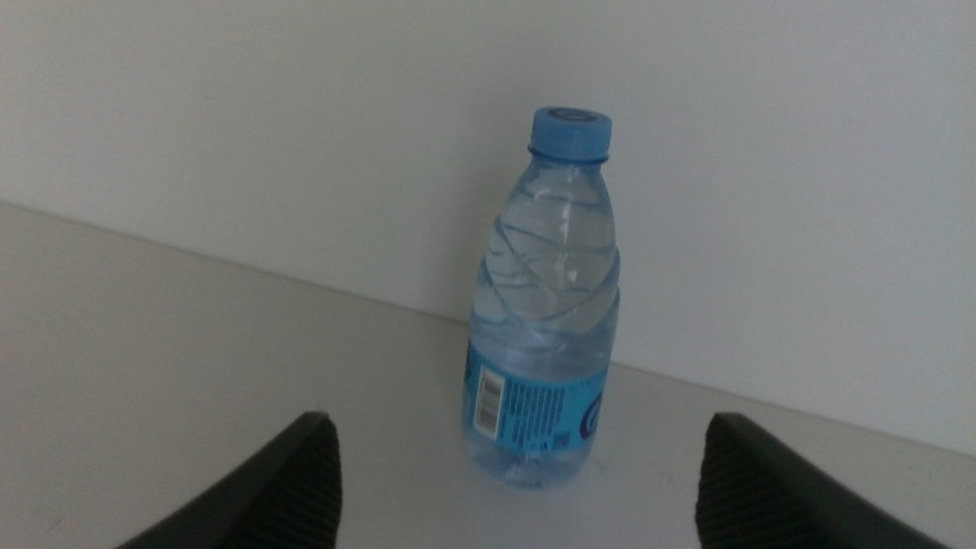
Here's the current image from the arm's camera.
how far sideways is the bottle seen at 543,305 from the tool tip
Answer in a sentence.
My estimate is 1.8 cm right.
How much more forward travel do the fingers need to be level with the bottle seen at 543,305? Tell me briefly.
17.0 cm ahead.
